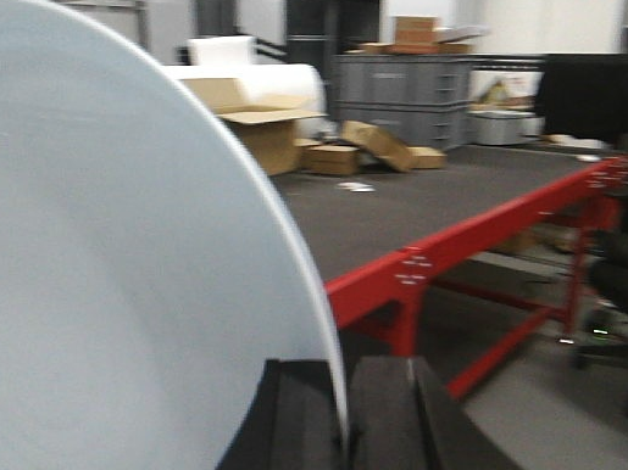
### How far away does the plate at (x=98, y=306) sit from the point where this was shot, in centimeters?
Roughly 16.2 cm from the viewpoint.

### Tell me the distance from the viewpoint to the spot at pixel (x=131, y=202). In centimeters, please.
Maybe 14.8 cm.

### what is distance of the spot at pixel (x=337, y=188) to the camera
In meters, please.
Estimated at 1.397 m.

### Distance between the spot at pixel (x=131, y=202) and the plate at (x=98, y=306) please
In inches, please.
Just about 1.2 in.

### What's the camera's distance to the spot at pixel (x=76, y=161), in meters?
Estimated at 0.153 m.

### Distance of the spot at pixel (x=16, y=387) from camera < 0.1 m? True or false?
False.

